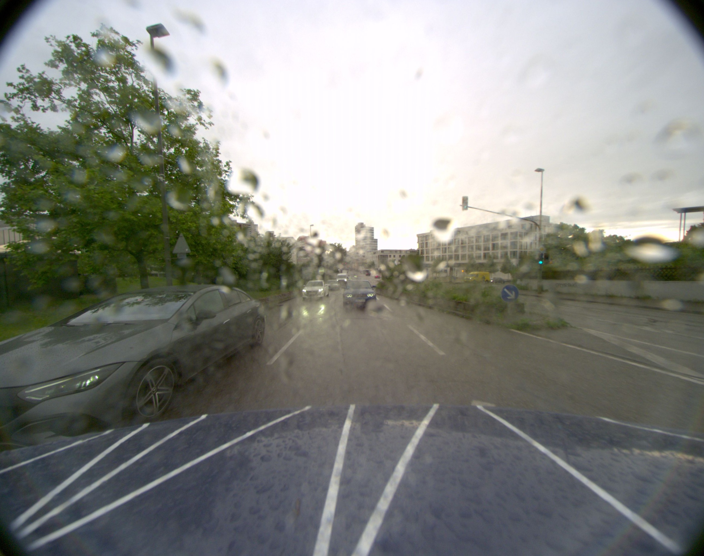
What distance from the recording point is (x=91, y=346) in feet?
9.38

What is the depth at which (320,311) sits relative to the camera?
12357 millimetres

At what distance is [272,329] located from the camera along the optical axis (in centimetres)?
825

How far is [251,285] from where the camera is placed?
60.7ft

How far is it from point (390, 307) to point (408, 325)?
4.81 metres

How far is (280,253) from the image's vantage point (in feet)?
78.8

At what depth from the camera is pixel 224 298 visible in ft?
16.0

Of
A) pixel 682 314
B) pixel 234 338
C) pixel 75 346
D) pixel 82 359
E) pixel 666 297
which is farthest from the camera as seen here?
pixel 666 297

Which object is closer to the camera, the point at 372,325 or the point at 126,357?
the point at 126,357

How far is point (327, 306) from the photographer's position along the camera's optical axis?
47.4 feet

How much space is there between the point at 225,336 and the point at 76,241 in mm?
10988

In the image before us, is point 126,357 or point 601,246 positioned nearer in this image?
point 126,357

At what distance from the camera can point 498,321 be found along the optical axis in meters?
7.82

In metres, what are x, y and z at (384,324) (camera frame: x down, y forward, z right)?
(1.53, 8.58, 1.07)

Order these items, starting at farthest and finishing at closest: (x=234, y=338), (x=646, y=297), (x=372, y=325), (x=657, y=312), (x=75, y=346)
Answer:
(x=646, y=297), (x=657, y=312), (x=372, y=325), (x=234, y=338), (x=75, y=346)

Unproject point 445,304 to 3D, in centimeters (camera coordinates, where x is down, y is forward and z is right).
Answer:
(104, 1085, 402)

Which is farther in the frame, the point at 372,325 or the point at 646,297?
the point at 646,297

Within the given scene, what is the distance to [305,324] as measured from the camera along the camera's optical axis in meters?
9.05

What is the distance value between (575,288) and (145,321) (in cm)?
2328

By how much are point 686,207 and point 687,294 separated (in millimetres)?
68857

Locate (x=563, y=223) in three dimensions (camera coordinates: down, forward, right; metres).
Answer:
(-10.59, 45.54, 38.79)

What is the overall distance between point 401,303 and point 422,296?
6.52 ft

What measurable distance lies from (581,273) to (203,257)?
24191 mm
